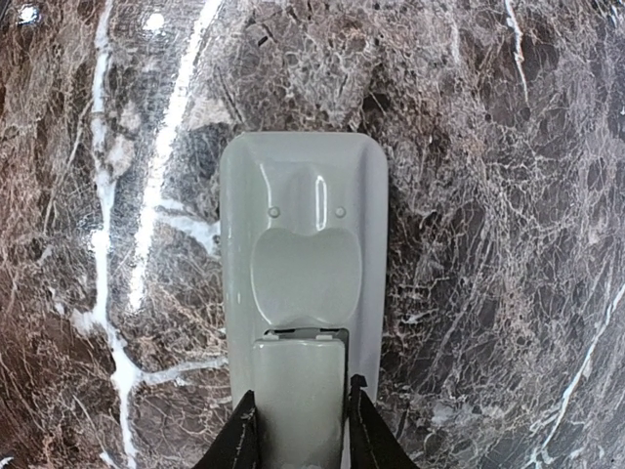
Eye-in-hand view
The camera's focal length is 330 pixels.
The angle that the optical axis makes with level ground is 82°.
